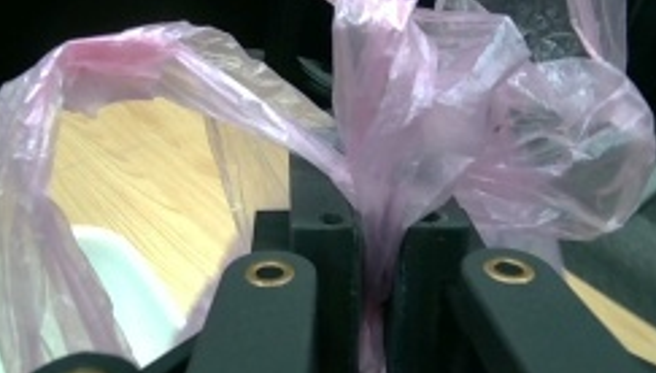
depth to the spot at [654, 260]:
1.67 m
proximity winner the spot at [71, 182] vs the spot at [608, 274]:
The spot at [71, 182]
depth to the spot at [622, 282]:
1.58 m
the spot at [176, 271] camera range:
0.49 m
deeper object, the spot at [265, 31] vs the spot at [449, 171]:
The spot at [265, 31]
line length the spot at [71, 182] to the spot at [622, 282]:
1.47 m
